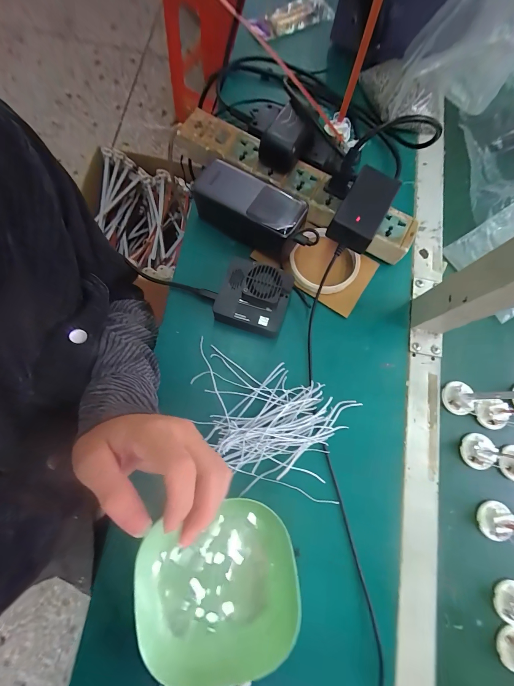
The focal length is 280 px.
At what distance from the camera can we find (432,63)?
355mm

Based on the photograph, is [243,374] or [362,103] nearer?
[243,374]

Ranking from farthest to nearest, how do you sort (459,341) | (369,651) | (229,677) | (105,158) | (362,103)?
(105,158) → (459,341) → (362,103) → (369,651) → (229,677)

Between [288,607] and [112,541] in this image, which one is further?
[112,541]

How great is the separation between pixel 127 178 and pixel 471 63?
3.236 ft

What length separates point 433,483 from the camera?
12.31 inches

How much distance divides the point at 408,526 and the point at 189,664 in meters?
0.242

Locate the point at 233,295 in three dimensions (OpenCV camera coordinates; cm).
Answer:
(-2.6, -5.3, 31.1)

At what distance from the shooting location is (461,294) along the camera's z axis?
271 mm

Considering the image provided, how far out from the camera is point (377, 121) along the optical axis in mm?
430

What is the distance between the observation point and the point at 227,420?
308 mm

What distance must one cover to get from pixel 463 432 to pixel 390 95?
45.3cm

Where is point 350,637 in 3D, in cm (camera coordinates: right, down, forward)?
(9.3, 29.2, 28.0)

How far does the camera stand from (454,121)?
433 mm

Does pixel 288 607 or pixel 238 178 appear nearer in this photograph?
pixel 288 607

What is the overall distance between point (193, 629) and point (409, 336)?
38.0 cm

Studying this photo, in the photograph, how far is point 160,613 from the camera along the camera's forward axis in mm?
259

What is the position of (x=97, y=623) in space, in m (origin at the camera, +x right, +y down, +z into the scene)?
(-0.162, 0.286, 0.287)

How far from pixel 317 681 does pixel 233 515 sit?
174 mm

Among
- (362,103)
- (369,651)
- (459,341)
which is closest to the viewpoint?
(369,651)

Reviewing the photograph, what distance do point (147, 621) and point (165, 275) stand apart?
800mm

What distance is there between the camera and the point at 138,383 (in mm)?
268

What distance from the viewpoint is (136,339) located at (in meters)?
0.318
